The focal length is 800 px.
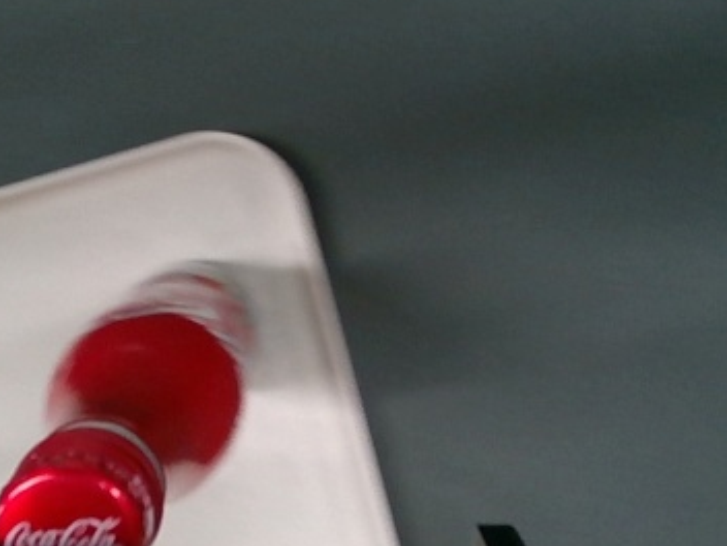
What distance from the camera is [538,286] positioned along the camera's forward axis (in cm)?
31.7

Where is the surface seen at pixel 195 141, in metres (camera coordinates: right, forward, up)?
(-0.064, 0.297, 0.050)

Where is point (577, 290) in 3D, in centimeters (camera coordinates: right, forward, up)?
(8.2, 31.8, -0.7)

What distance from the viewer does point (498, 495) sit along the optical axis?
32.8cm

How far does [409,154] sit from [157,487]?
19.3 cm

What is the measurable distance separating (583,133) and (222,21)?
0.469 feet

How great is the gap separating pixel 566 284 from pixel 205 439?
6.86 inches

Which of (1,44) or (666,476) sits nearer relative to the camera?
(1,44)

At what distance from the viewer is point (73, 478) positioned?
0.428ft

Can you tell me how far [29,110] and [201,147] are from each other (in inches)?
2.71

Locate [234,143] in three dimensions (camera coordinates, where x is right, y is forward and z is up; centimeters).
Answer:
(-4.9, 29.6, 4.9)

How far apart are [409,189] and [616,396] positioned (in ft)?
0.380

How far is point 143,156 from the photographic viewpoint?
298 millimetres

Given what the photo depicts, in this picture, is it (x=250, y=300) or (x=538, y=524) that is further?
(x=538, y=524)

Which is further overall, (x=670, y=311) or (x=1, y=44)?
(x=670, y=311)

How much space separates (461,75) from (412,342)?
104mm

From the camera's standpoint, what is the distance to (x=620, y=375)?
324mm

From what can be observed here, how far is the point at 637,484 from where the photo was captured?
33.1 centimetres

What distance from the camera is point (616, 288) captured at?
1.046 ft

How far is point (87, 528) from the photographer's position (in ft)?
0.431

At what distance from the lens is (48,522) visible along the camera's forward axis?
0.131 metres
